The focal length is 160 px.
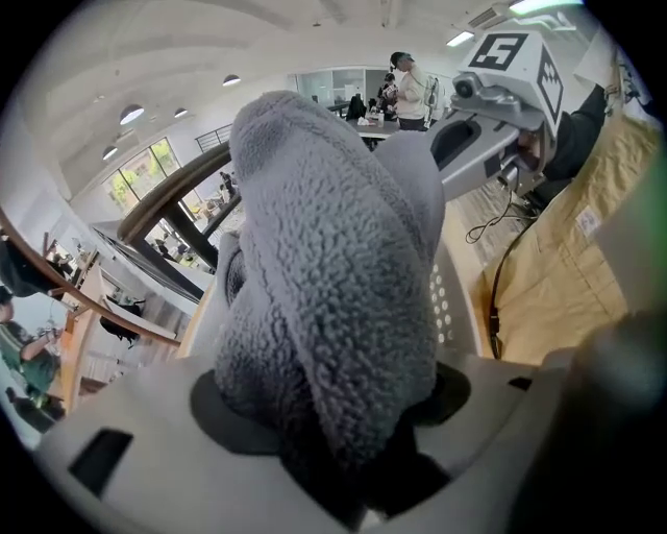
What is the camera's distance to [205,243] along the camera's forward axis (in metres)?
0.491

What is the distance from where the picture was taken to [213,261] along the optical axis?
21.24 inches

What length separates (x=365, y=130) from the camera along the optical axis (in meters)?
1.560

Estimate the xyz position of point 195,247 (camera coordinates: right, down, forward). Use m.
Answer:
(-0.492, -0.057, 0.454)

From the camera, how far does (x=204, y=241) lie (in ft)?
1.589

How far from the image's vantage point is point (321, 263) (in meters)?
0.061

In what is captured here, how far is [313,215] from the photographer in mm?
65

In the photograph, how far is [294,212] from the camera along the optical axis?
66 millimetres

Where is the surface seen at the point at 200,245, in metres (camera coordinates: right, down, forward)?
(-0.483, -0.066, 0.471)

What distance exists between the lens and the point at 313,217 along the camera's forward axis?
0.213 feet

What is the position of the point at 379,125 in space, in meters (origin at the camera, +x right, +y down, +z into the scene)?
(0.646, -1.910, 1.705)

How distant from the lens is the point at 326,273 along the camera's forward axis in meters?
0.060
